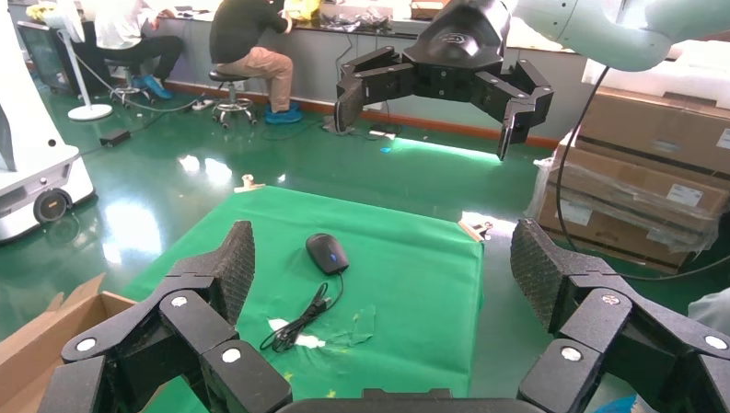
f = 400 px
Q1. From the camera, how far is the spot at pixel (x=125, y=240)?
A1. around 203 cm

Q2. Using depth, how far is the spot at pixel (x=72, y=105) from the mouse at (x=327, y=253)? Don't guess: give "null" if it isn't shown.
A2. around 403 cm

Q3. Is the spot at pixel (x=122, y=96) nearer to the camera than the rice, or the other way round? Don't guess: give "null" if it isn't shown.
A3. null

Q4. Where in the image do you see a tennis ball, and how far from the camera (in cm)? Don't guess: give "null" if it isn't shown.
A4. null

